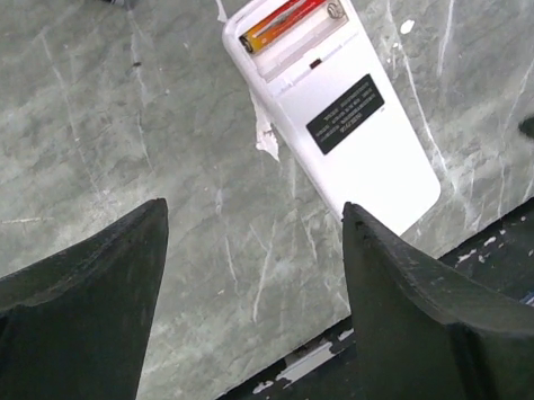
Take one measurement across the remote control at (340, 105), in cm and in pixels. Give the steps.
Real size: about 5.6 cm
Edges: (280, 135), (390, 81)
Size in the image = sqrt((390 - 280)^2 + (135 - 81)^2) = 123 px
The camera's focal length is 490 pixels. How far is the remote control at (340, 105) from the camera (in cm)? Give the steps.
Depth = focal length * real size / size in the image = 490 * 5.6 / 123 = 22.3 cm
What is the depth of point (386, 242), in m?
0.11
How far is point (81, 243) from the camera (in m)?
0.10
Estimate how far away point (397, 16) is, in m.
0.23
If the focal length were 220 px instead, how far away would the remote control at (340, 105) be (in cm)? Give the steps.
Depth = focal length * real size / size in the image = 220 * 5.6 / 123 = 10.0 cm
